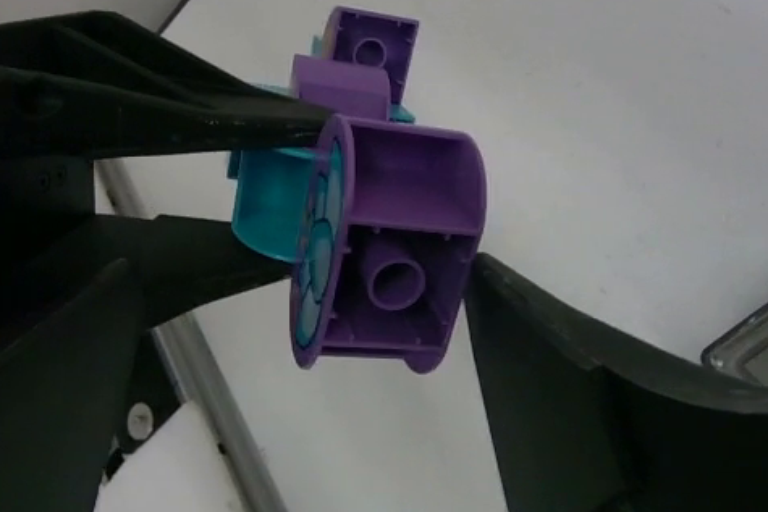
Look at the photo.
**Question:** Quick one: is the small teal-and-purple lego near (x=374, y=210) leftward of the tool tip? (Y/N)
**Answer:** N

